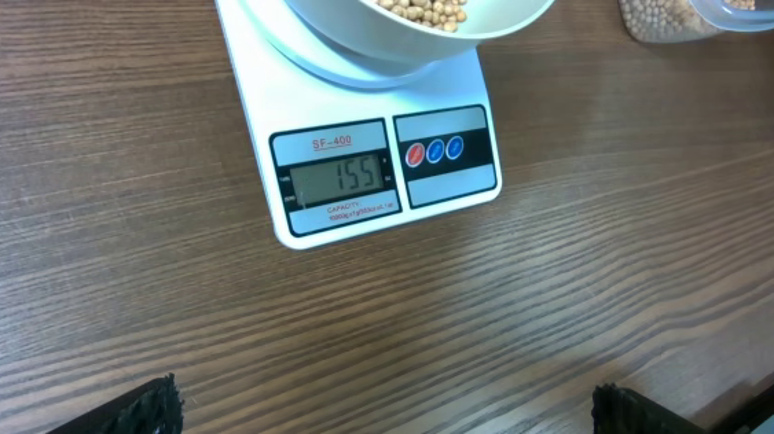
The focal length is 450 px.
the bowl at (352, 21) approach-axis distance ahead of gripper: 136 millimetres
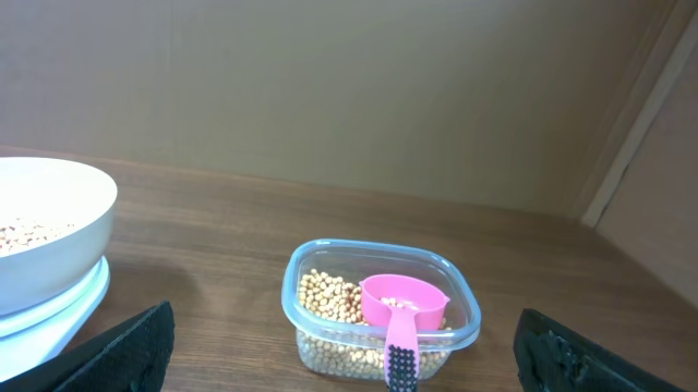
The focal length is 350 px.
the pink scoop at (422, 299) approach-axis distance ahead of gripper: 189 millimetres
